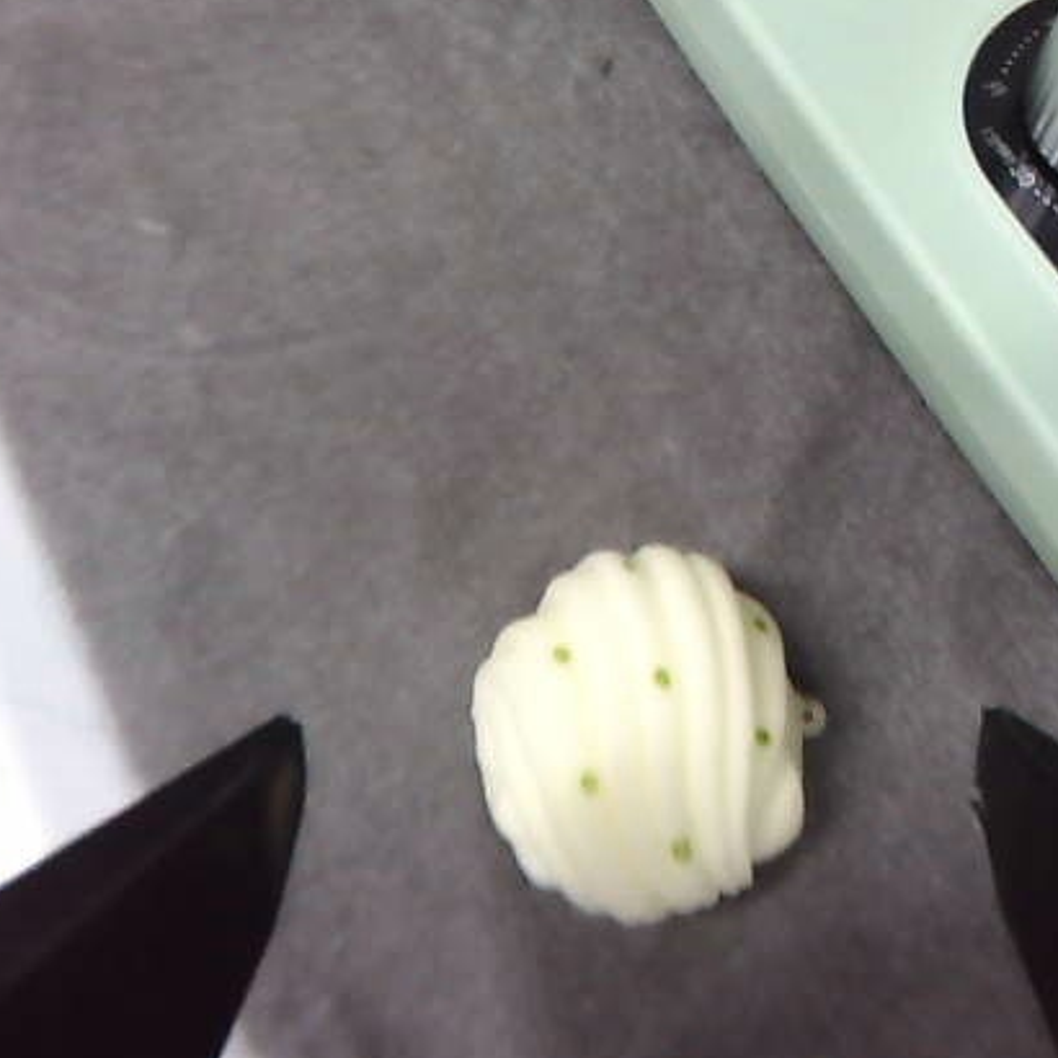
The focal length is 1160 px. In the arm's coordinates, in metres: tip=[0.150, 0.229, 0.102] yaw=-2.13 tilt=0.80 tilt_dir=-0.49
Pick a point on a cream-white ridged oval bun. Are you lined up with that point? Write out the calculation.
Cream-white ridged oval bun: pixel (643, 734)
Where the gripper would land if it went straight down: (663, 811)
Offset right in the picture ≈ -0.003 m
Offset up in the picture ≈ 0.010 m
Picture right, in the arm's axes = (cos(yaw), sin(yaw)) = (cos(-2.13), sin(-2.13)) = (-0.531, -0.848)
Picture up, in the arm's axes = (-sin(yaw), cos(yaw)) = (0.848, -0.531)
Move = offset right × picture right + offset up × picture up = -0.003 × (-0.531, -0.848) + 0.010 × (0.848, -0.531) = (0.010, -0.003) m
Target = tip + move = (0.150, 0.229) + (0.010, -0.003) = (0.160, 0.226) m
Distance to move = √(0.010² + (-0.003)²) = 0.010 m
Lined up (within 0.02 m)? 0.010 < 0.02, so yes
